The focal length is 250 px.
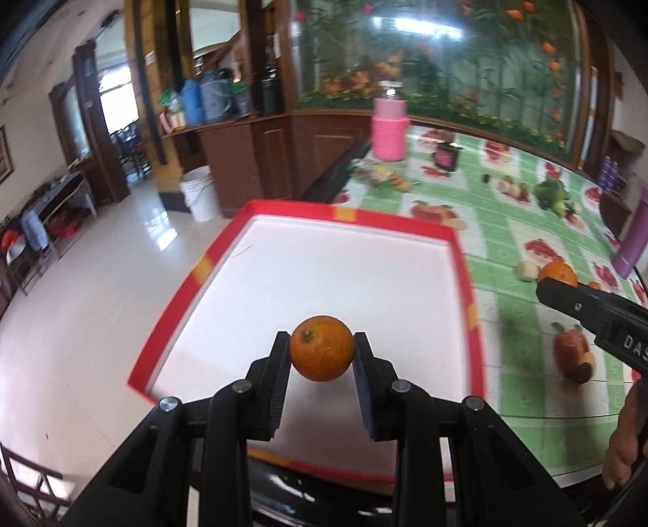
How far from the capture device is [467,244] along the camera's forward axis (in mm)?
295

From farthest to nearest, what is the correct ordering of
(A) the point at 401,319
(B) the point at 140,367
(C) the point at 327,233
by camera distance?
(C) the point at 327,233, (A) the point at 401,319, (B) the point at 140,367

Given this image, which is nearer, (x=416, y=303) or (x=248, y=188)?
(x=416, y=303)

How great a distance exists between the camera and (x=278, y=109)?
1207 mm

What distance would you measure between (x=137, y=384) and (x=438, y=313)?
0.895ft

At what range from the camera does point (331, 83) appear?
110.5cm

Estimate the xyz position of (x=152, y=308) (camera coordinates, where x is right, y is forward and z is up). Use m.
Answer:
(-0.960, 1.178, -0.195)

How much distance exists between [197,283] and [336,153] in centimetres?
134.4

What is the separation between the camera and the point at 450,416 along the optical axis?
0.205ft

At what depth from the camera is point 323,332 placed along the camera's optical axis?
0.102 m

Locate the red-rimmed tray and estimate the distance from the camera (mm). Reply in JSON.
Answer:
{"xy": [453, 239], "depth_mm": 263}

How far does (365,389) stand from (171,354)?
0.184 meters

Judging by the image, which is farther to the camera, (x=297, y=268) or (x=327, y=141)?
(x=327, y=141)

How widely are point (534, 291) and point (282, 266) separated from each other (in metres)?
0.310

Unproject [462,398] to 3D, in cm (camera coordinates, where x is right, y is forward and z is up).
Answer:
(11.1, 15.6, -9.7)

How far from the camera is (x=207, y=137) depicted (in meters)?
1.305

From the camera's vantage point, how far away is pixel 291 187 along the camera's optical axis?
158.3 centimetres

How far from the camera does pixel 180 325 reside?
0.201 metres
